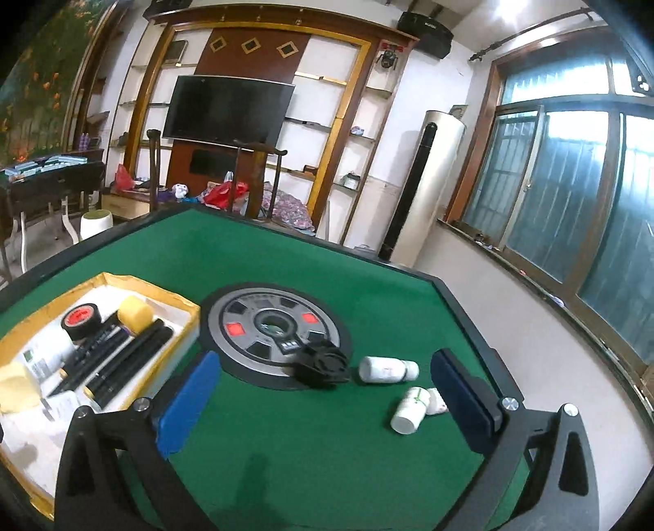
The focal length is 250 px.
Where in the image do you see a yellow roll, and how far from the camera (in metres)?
[135, 313], 0.225 metres

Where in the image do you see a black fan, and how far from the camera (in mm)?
(323,364), 281 mm

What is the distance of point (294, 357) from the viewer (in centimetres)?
31.0

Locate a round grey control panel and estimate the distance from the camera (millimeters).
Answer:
(262, 327), 343 millimeters

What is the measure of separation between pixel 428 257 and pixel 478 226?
516 millimetres

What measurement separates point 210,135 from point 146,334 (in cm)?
228.8

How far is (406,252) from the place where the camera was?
79.00 inches

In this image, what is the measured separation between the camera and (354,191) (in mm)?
2154

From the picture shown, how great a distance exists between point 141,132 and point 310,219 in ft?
7.135

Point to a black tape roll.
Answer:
[82,320]

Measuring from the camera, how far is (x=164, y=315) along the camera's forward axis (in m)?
0.268

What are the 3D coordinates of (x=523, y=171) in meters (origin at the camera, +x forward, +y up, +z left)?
(1.198, 0.703, -1.334)

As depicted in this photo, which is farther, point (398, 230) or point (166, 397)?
point (398, 230)

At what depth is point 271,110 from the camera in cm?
178.5

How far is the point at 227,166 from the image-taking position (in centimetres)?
207.1

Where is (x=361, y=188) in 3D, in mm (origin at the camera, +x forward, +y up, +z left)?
(2046, 744, -296)

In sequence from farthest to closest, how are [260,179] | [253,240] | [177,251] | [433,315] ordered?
[260,179] > [253,240] > [433,315] > [177,251]

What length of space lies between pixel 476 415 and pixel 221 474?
8.00 inches

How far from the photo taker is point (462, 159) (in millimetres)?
1751

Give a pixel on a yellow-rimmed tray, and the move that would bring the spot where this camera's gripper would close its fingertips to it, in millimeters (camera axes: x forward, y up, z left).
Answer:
(191, 313), offset (140, -9, 163)

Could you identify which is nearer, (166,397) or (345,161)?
(166,397)

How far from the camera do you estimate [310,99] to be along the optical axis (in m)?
1.851
